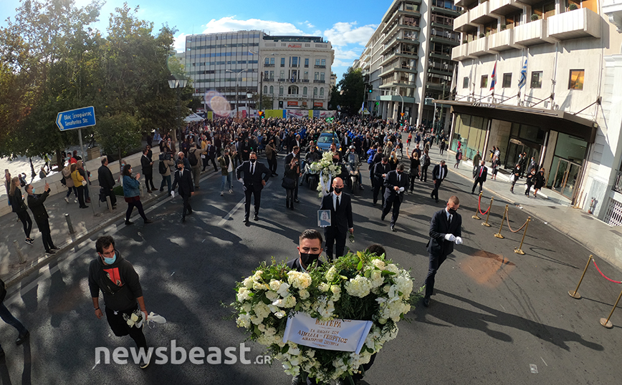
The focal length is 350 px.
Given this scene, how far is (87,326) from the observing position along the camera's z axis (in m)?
5.27

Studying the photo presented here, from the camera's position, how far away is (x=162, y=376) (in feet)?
14.3

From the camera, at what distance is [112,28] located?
1914 cm

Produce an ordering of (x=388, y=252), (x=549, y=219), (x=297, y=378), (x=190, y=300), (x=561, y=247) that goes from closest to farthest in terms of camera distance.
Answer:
(x=297, y=378) → (x=190, y=300) → (x=388, y=252) → (x=561, y=247) → (x=549, y=219)

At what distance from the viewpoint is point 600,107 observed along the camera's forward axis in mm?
14047

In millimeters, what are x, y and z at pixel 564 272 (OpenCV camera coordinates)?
(5884, 1856, 8094)

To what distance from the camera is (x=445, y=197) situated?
48.0 ft

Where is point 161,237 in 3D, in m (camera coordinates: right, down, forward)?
(-3.79, 1.13, 8.83)

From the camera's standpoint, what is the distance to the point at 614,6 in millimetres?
11883

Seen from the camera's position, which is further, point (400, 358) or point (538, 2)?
point (538, 2)

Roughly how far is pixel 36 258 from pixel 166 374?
5.20 m

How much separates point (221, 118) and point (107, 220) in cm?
3912

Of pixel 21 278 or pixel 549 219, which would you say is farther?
pixel 549 219

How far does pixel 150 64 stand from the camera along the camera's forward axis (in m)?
20.4

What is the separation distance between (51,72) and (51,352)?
47.0ft

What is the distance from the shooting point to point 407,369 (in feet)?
15.0

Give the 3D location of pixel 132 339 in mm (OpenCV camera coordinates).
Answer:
(-2603, 2144, 5074)

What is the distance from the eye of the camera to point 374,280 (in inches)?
118

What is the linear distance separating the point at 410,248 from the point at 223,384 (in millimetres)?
5763

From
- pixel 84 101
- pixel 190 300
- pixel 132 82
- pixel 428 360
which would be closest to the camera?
pixel 428 360

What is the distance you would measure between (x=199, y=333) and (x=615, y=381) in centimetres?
573

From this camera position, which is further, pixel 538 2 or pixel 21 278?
pixel 538 2

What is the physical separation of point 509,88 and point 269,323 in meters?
24.5
